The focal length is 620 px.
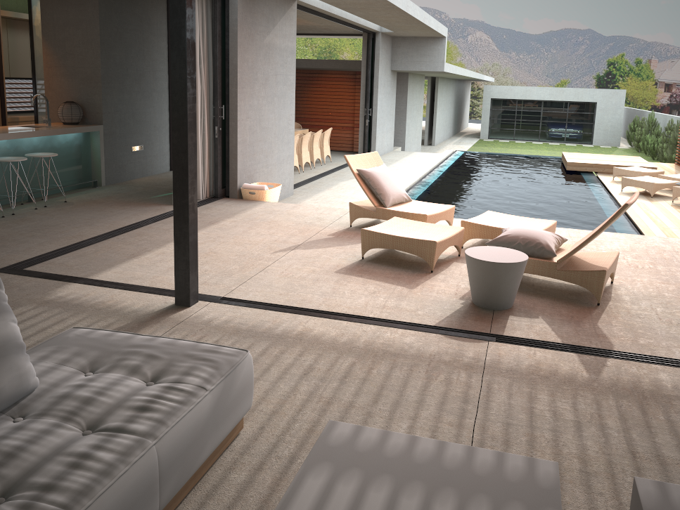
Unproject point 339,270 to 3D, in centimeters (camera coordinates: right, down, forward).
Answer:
(-1, 14, 555)

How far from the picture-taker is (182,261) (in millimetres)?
4451

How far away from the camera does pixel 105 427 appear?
2.27m

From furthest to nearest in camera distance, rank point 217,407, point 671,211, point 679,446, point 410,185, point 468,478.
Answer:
point 410,185
point 671,211
point 679,446
point 217,407
point 468,478

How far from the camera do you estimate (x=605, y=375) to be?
367 cm

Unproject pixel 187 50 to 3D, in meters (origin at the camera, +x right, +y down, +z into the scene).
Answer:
(-1.02, -1.36, 4.05)

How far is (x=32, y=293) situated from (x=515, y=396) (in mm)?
3518

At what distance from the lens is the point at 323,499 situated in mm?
2158

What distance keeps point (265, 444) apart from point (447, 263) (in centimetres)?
334

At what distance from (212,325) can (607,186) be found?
1093 cm

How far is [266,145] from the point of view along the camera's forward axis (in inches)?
370

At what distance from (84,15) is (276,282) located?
593 centimetres

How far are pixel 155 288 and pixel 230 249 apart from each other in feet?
4.39

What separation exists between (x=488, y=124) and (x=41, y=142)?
26796 mm

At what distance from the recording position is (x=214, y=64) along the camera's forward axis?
8.09m

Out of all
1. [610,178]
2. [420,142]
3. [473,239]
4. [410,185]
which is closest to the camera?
[473,239]

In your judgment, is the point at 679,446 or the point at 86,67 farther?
the point at 86,67

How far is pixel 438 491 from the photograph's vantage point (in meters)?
2.22

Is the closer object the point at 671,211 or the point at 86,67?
the point at 86,67

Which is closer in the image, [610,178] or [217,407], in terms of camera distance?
[217,407]

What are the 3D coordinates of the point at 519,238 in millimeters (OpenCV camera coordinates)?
(1496, -139, 5177)

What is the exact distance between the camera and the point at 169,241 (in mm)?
6351

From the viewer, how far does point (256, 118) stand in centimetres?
894
